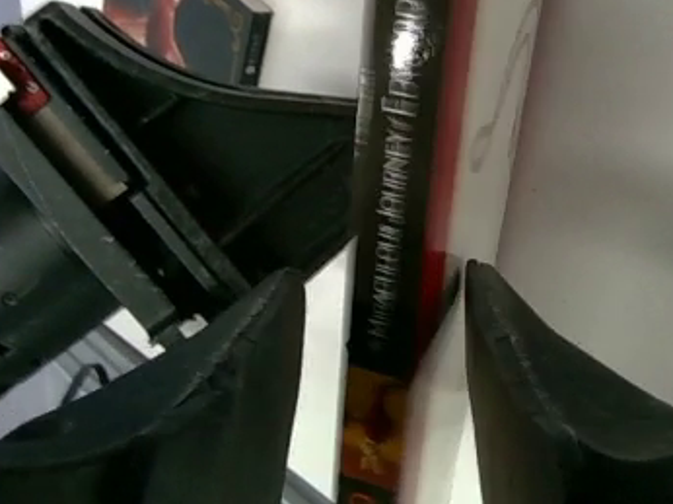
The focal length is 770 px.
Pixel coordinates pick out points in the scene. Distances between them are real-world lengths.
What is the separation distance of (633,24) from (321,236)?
10.2cm

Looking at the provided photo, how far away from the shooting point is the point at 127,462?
6.5 centimetres

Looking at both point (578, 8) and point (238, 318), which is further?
point (578, 8)

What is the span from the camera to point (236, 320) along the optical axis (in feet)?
0.381

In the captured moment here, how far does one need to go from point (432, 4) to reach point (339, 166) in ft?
0.370

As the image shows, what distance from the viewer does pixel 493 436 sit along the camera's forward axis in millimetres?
100

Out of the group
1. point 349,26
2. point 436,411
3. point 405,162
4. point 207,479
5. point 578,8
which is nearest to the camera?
point 207,479

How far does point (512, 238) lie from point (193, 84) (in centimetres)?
10.5

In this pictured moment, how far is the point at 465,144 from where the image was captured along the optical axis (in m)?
0.130

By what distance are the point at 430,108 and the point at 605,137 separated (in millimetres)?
105

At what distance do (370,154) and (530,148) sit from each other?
0.117m

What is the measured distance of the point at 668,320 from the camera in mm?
196

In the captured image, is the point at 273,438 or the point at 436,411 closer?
the point at 273,438

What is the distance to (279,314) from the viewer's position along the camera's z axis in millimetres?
123

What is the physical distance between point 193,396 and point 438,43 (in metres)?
0.058

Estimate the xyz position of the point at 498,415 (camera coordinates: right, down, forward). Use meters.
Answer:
(0.020, 0.019, 0.093)

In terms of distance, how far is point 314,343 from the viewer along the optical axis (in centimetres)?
34.9

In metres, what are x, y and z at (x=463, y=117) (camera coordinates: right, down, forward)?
(0.021, -0.022, 0.124)

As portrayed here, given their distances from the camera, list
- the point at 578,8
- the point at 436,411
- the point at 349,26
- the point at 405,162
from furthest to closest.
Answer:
the point at 349,26, the point at 578,8, the point at 436,411, the point at 405,162

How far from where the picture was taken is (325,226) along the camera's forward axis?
222mm

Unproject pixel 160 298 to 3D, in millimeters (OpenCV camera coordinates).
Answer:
(-45, 12, 205)

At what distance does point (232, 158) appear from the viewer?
21.4 cm

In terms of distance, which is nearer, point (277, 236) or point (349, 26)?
point (277, 236)
